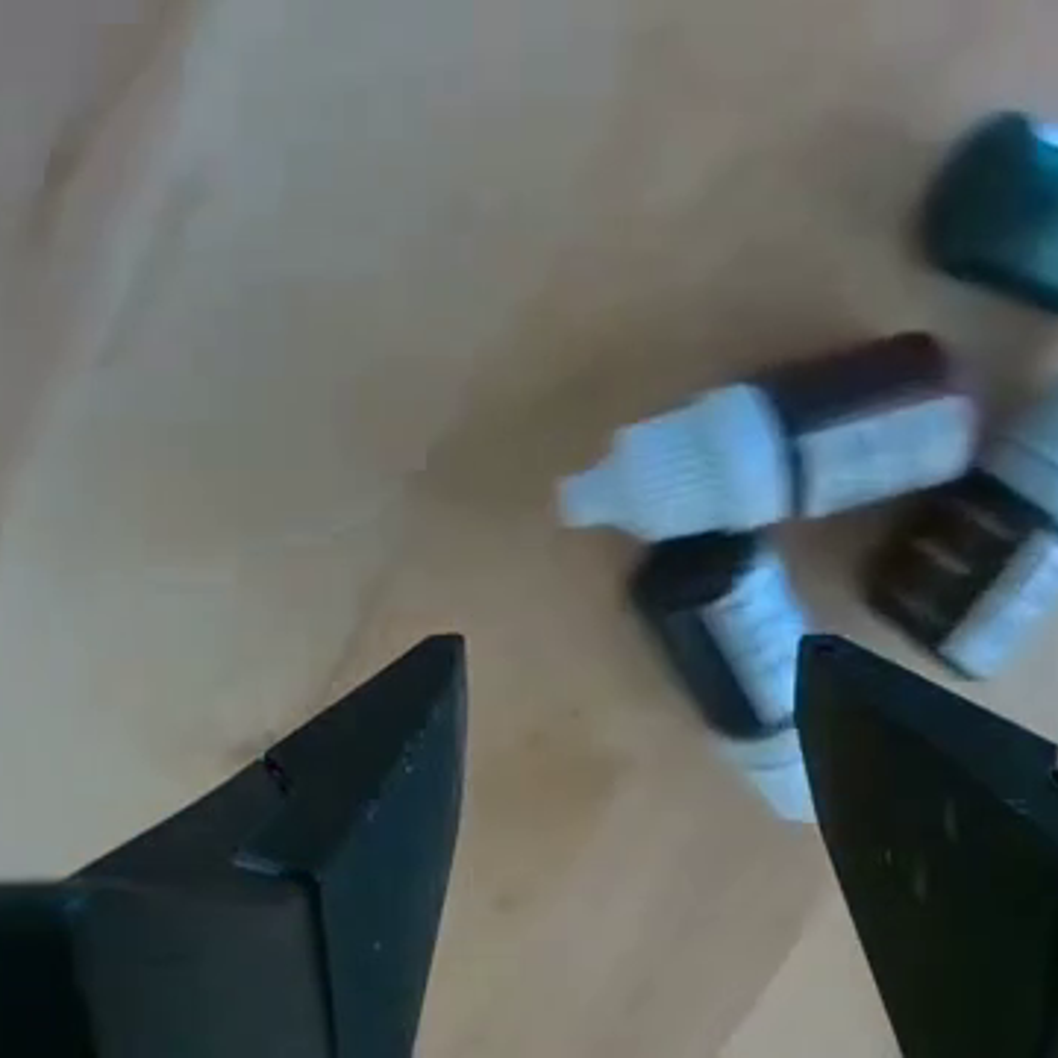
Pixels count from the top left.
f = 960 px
Q1. How long is the dark food coloring bottle at (844, 430) in reality? Don't use digits.
A1. five centimetres

Q2. distance camera the white cap at (689, 480)
Don't use digits.
A2. eleven centimetres

Q3. Depth estimate for the dark food coloring bottle at (844, 430), please. Don't use digits.
A3. eleven centimetres

